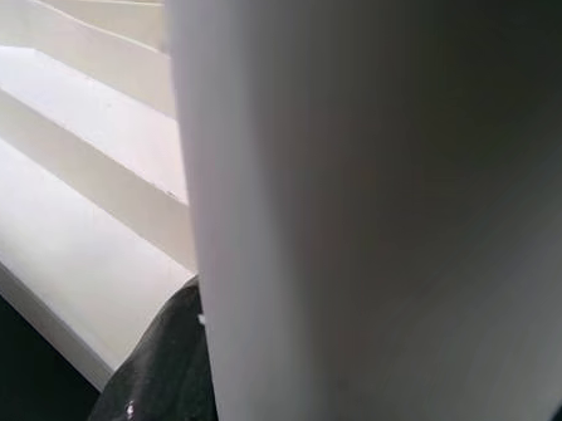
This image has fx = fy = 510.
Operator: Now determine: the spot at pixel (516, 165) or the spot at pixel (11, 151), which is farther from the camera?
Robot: As for the spot at pixel (516, 165) and the spot at pixel (11, 151), the farther away is the spot at pixel (11, 151).
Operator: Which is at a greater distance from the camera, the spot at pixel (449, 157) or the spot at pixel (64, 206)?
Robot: Depth comparison of the spot at pixel (449, 157) and the spot at pixel (64, 206): the farther is the spot at pixel (64, 206).
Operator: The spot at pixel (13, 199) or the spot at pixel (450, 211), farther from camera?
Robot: Of the spot at pixel (13, 199) and the spot at pixel (450, 211), the one sitting further away is the spot at pixel (13, 199).
